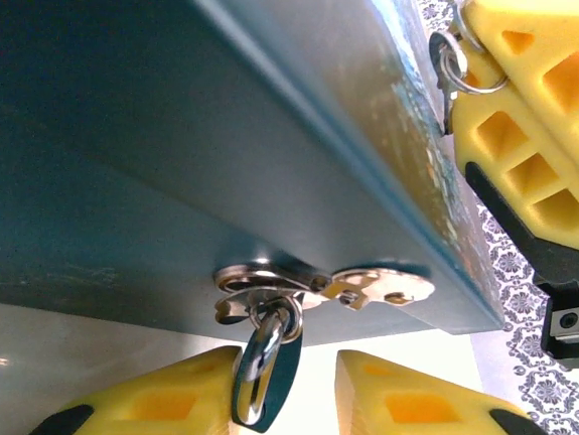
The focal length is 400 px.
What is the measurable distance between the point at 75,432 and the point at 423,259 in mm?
58

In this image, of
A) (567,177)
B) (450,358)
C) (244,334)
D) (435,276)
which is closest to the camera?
(435,276)

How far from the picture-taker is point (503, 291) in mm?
567

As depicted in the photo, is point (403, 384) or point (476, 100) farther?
point (476, 100)

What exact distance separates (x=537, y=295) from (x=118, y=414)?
2.017 ft

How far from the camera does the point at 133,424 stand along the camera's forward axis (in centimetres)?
5.9

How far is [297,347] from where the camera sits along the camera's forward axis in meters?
0.087

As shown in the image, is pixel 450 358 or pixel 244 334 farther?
pixel 450 358

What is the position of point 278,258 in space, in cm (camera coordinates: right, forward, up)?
(-0.2, 6.2, -0.6)

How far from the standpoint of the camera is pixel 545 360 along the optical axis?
0.527 m

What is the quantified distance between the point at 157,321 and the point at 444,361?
1.115ft

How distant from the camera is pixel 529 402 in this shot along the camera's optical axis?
52.6cm

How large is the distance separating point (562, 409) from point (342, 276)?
2.011ft

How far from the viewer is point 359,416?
6.8 cm

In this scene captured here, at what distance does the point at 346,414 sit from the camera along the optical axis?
0.264 ft

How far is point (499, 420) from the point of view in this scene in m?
0.061

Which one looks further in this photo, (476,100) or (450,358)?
(450,358)

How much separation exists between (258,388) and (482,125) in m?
0.080

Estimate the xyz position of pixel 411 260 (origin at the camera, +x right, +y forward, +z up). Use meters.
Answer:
(0.018, 0.060, -0.007)

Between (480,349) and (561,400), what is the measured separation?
0.108 metres

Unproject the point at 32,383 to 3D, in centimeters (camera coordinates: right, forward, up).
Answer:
(-4.9, 7.3, -3.1)

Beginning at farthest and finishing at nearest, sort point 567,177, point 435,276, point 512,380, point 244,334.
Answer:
point 512,380 → point 244,334 → point 567,177 → point 435,276

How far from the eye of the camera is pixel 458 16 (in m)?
0.090
